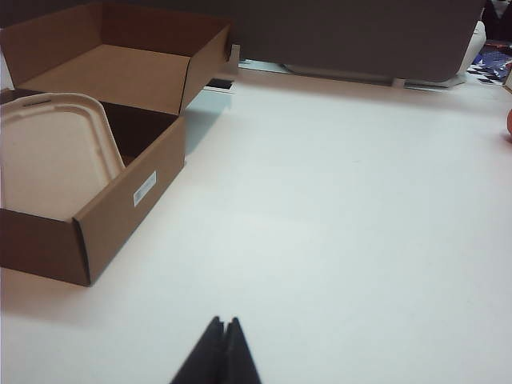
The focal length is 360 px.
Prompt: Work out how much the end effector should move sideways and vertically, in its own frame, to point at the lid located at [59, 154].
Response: left by 0.181 meters and down by 0.065 meters

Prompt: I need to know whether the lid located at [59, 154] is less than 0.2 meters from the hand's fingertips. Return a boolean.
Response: false

